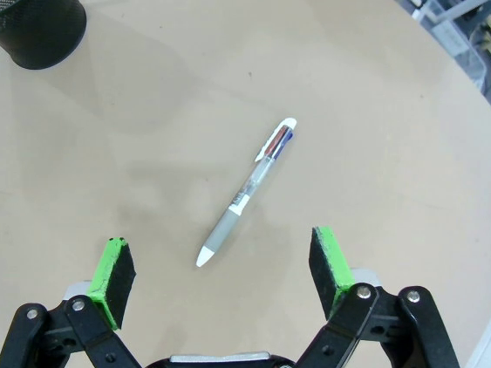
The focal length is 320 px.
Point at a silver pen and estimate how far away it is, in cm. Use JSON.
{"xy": [282, 134], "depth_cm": 25.3}
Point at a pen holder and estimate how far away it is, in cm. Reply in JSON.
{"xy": [37, 25], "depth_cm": 17.8}
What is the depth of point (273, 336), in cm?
24.3
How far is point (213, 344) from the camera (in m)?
0.24
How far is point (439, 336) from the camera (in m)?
0.06
